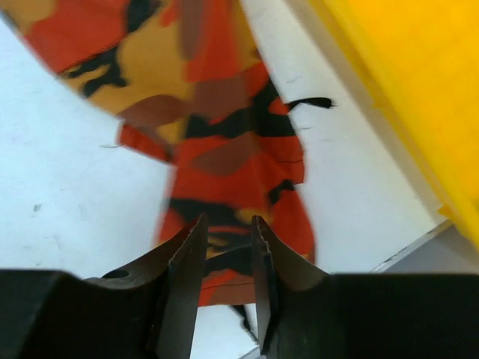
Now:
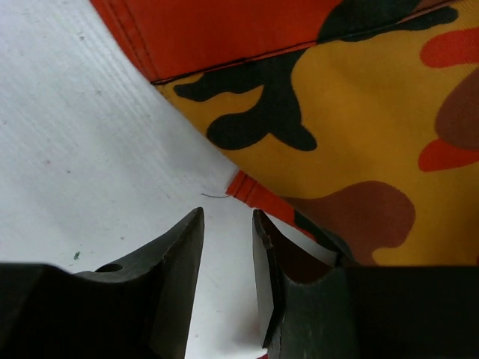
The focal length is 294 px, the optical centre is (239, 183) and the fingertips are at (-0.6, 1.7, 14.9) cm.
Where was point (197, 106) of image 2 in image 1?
[76, 80]
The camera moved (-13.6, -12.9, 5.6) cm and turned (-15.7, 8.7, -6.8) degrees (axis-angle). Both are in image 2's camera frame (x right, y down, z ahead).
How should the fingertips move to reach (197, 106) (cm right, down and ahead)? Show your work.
Same point in image 1: (76, 80)
Lens distortion: small
With the camera's turn undone = (76, 80) rotated by (15.7, -8.7, 6.8) degrees = (-2, -72)
Disparity in x = -2 − 197 = -199 px
Pixels from centre = -2 − 239 = -241 px
Depth = (focal length × move right − pixels from centre × move ahead) ÷ disparity = (294 × (-13.6) − (-241) × 5.6) ÷ (-199) = (-3998.4 − (-1349.6)) ÷ (-199) = -2648.8 ÷ (-199) = 13.3 cm
Right of the camera = (x − centre x) × depth ÷ focal length = (197 − 239) × 13.3 ÷ 294 = -1.9 cm
Down from the camera = (y − centre y) × depth ÷ focal length = (106 − 183) × 13.3 ÷ 294 = -3.5 cm
From the fingertips = (right, down, depth) − fingertips = (-1.9, -3.5, 13.3) − (-0.6, 1.7, 14.9) = (-1.3, -5.2, -1.6) cm
Between the fingers? no
